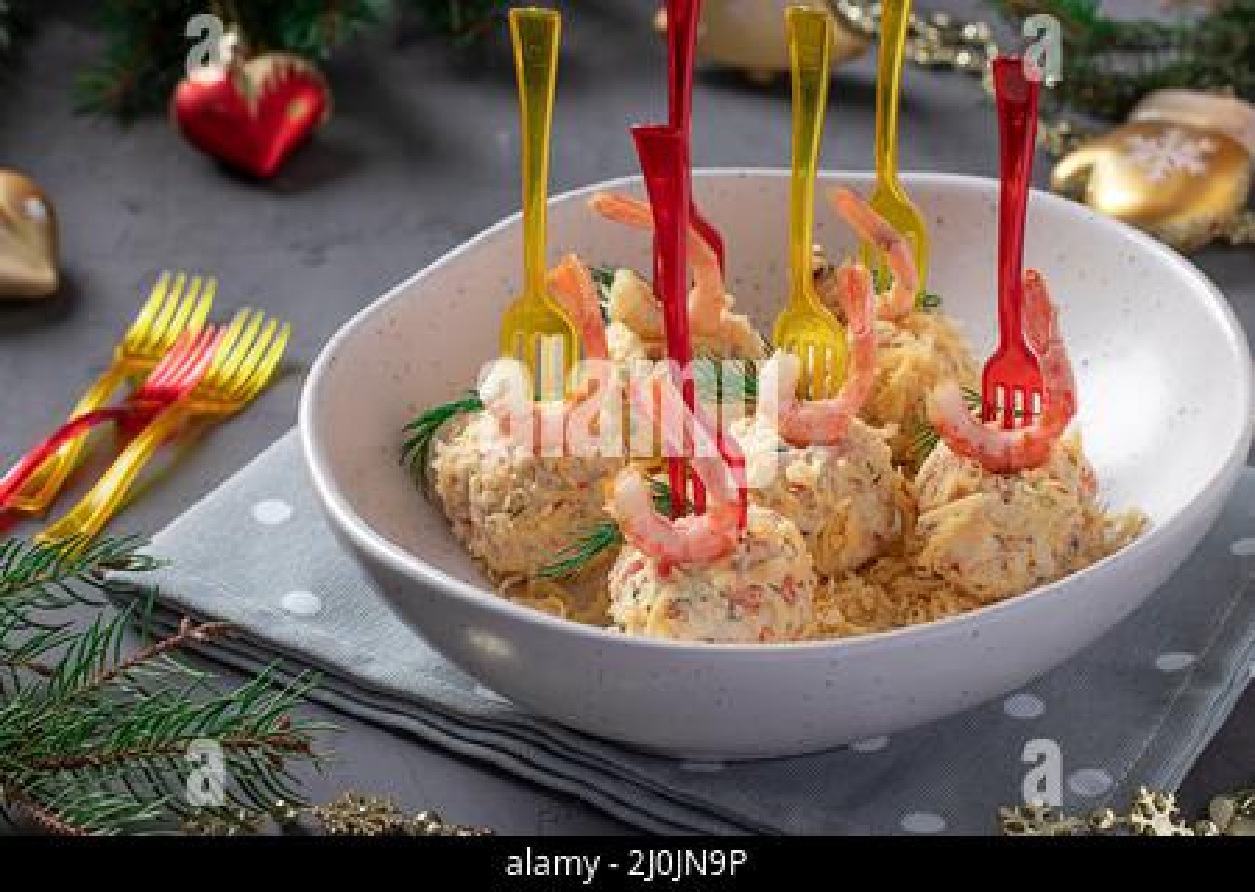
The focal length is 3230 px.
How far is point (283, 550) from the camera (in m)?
0.771
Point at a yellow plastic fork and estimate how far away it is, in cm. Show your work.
Position in the image: (207, 400)
Edges: (40, 539), (285, 324)
Span in pixels = √((285 − 40)² + (539 − 324)²) = 326 px
Real span ≈ 8.8 cm
Distance from the camera = focal length × real span ÷ span in pixels = 3230 × 8.8 ÷ 326 = 87.2 cm
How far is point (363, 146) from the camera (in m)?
1.024
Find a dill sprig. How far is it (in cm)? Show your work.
Position in the image: (598, 539)
Edges: (539, 578), (670, 489)
Span in pixels = √((670 − 539)² + (578 − 489)²) = 158 px
Real span ≈ 3.5 cm
Distance from the camera = focal length × real span ÷ span in pixels = 3230 × 3.5 ÷ 158 = 71.6 cm
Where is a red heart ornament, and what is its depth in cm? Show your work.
Position in the image: (252, 110)
Edges: (177, 124), (330, 96)
Span in pixels = √((330 − 177)² + (124 − 96)²) = 156 px
Real span ≈ 4.8 cm
Distance from the camera = focal length × real span ÷ span in pixels = 3230 × 4.8 ÷ 156 = 99.4 cm
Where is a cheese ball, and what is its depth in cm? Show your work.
Position in the image: (1010, 522)
Edges: (916, 525), (1139, 519)
Span in pixels = √((1139 − 916)² + (525 − 519)²) = 223 px
Real span ≈ 4.8 cm
Distance from the camera = focal length × real span ÷ span in pixels = 3230 × 4.8 ÷ 223 = 69.5 cm
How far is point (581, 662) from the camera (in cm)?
65.2
